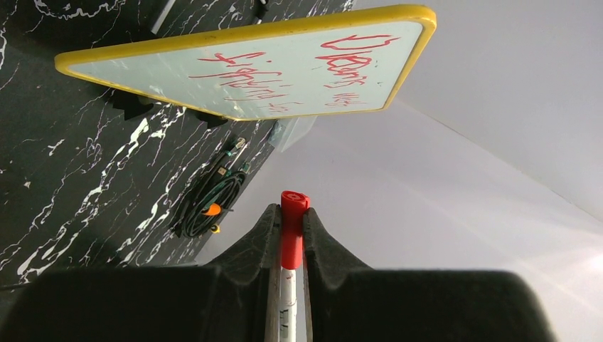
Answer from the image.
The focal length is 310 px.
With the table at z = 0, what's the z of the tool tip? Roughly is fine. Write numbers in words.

eighteen centimetres

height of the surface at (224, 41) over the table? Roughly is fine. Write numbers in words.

eleven centimetres

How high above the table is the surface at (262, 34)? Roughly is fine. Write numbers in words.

thirteen centimetres

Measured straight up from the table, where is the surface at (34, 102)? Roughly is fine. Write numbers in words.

zero centimetres

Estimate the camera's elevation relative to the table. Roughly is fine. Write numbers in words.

nineteen centimetres

